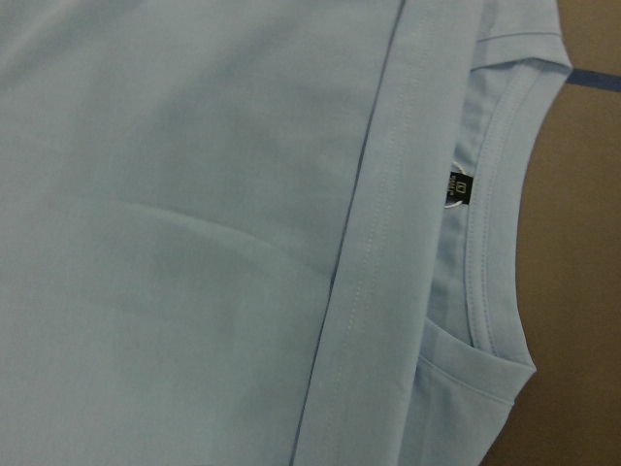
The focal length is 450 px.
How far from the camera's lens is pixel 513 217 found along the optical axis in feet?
0.744

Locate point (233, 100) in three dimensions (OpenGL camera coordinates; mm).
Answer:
(-44, 74, -252)

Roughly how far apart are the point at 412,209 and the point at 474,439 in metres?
0.110

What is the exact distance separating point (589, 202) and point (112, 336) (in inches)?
9.81

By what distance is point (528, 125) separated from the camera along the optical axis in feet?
0.779

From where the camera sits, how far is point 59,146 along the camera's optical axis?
252 mm

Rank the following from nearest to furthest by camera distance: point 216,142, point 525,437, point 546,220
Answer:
point 525,437
point 546,220
point 216,142

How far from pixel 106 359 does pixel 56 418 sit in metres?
0.035

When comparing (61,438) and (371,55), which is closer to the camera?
(61,438)

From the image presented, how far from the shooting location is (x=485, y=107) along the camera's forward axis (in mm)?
242

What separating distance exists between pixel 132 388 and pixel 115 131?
0.139 m

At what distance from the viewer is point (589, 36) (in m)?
0.249

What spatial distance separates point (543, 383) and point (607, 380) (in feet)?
0.096

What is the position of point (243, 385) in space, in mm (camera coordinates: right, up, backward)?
(-33, -74, -214)

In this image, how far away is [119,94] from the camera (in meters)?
0.257

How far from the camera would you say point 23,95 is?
261 mm

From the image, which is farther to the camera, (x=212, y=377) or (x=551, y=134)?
(x=551, y=134)

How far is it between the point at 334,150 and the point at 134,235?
115 mm

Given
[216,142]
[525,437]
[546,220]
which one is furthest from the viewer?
[216,142]

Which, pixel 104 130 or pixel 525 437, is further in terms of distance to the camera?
pixel 104 130

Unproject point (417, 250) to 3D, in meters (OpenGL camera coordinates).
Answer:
(0.053, -0.010, -0.224)

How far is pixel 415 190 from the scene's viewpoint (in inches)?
9.10

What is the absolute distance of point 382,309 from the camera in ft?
0.715
